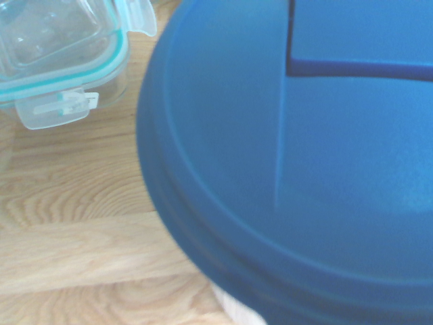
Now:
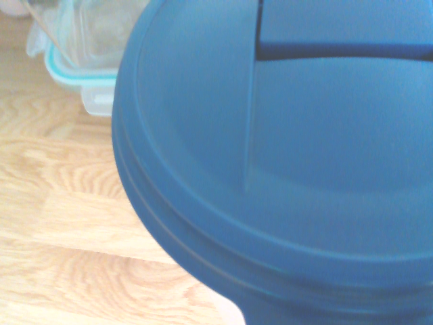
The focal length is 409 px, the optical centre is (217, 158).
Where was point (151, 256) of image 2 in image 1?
[142, 274]
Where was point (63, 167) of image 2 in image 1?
[11, 202]
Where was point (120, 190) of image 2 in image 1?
[85, 211]
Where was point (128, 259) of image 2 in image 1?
[115, 284]
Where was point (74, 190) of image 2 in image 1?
[30, 224]
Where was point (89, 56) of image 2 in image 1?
[16, 66]
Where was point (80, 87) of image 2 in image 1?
[13, 100]
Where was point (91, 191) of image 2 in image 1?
[51, 221]
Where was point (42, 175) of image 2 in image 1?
out of view
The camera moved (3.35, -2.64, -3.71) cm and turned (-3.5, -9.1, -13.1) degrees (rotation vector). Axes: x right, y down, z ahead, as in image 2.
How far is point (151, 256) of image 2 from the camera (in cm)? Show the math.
Same point in image 1: (142, 274)
Lens distortion: small
Without the rotation = (142, 274) rotated by (3.5, 9.1, 13.1) degrees = (187, 234)
Shift in x = 187 - 151 = 36 px
Pixels from centre = 187 - 217 = -30 px
Depth = (focal length * move right - pixels from centre * move ahead) / shift = (409 * 3.35 - (-30) * (-3.71)) / 36 = (1370.15 - 111.3) / 36 = 1258.85 / 36 = 35.0 cm
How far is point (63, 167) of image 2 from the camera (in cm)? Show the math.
Same point in image 1: (11, 202)
Lens distortion: small
Without the rotation = (11, 202) rotated by (3.5, 9.1, 13.1) degrees = (85, 137)
Shift in y = 137 - 167 = -30 px
Pixels from centre = 137 - 158 = -21 px
Depth = (focal length * move down - pixels from centre * move ahead) / shift = (409 * (-2.64) - (-21) * (-3.71)) / (-30) = (-1079.76 - 77.91) / (-30) = -1157.67 / (-30) = 38.6 cm
